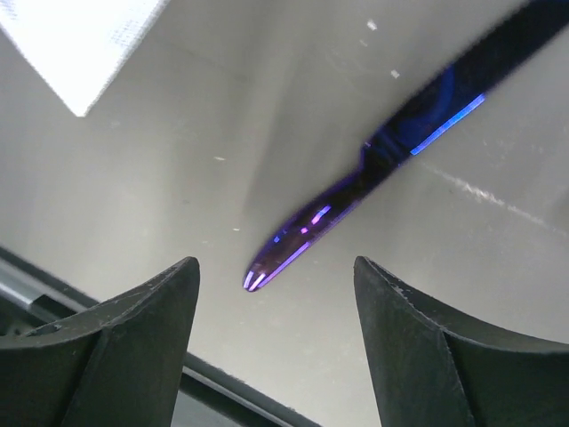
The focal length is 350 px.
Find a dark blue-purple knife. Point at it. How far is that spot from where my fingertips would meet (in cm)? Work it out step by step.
Where the fingertips would meet: pixel (275, 263), depth ≈ 14.9 cm
Dark blue-purple knife: pixel (459, 89), depth ≈ 13.9 cm
Forward = object depth - fingertip depth = 13.9 - 14.9 = -1.0 cm
Right of the fingertips ≈ 7.4 cm
Down from the fingertips ≈ -7.1 cm
Distance = sqrt(forward^2 + right^2 + down^2) = sqrt((-1.0)^2 + 7.4^2 + (-7.1)^2) = 10.3 cm
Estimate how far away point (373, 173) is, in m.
0.160
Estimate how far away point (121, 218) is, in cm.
21.6
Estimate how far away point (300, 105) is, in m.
0.160
